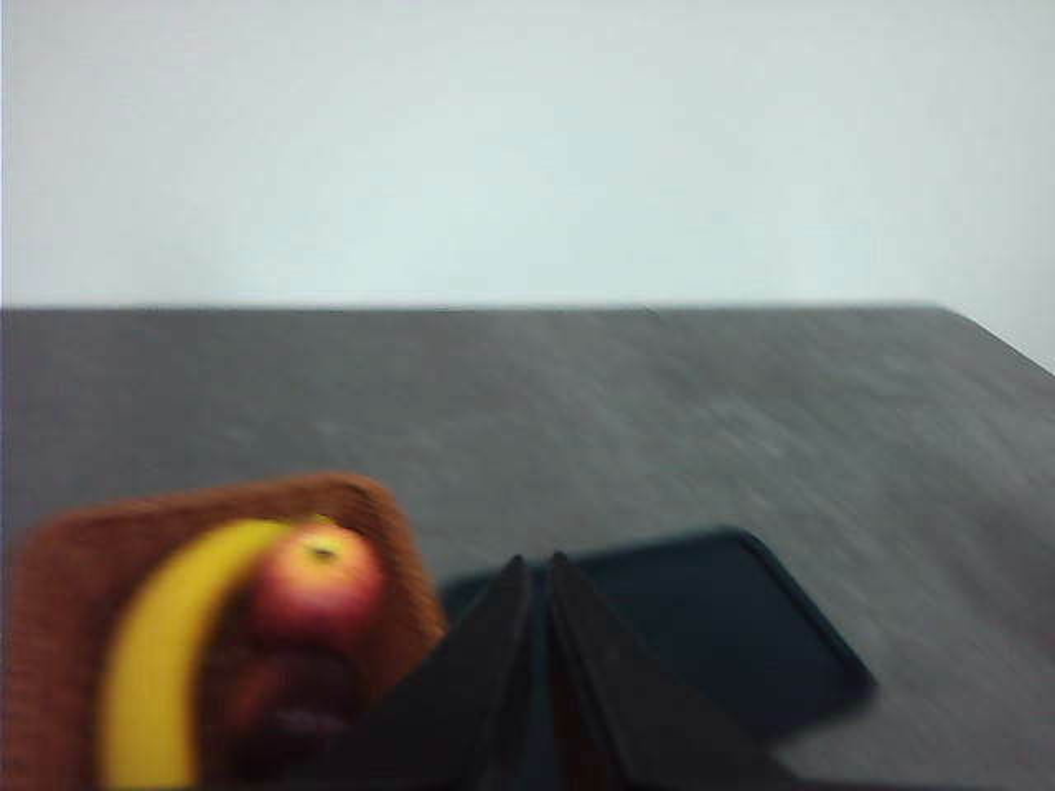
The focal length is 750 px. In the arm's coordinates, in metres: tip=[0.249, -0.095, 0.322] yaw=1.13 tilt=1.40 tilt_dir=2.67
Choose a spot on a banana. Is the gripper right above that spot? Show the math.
Banana: at (157, 645)
Where the gripper would land: below the image
Offset right in the image ~ -0.149 m
Offset up in the image ~ 0.163 m
Image right, in the arm's axes = (cos(yaw), sin(yaw)) = (cos(1.13), sin(1.13)) = (0.427, 0.904)
Image up, in the arm's axes = (-sin(yaw), cos(yaw)) = (-0.904, 0.427)
Move = offset right * image right + offset up * image up = -0.149 * (0.427, 0.904) + 0.163 * (-0.904, 0.427) = (-0.211, -0.065) m
Target = tip + move = (0.249, -0.095) + (-0.211, -0.065) = (0.038, -0.160) m
Length of the move = sqrt((-0.211)**2 + (-0.065)**2) = 0.221 m
Lined up (within 0.02 m)? 0.221 >= 0.02, so no
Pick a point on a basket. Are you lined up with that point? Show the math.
Basket: at (83, 562)
Where the gripper would land: below the image
Offset right in the image ~ -0.209 m
Offset up in the image ~ 0.213 m
Image right, in the arm's axes = (cos(yaw), sin(yaw)) = (cos(1.13), sin(1.13)) = (0.427, 0.904)
Image up, in the arm's axes = (-sin(yaw), cos(yaw)) = (-0.904, 0.427)
Move = offset right * image right + offset up * image up = -0.209 * (0.427, 0.904) + 0.213 * (-0.904, 0.427) = (-0.282, -0.098) m
Target = tip + move = (0.249, -0.095) + (-0.282, -0.098) = (-0.033, -0.193) m
Length of the move = sqrt((-0.282)**2 + (-0.098)**2) = 0.299 m
Lined up (within 0.02 m)? 0.299 >= 0.02, so no
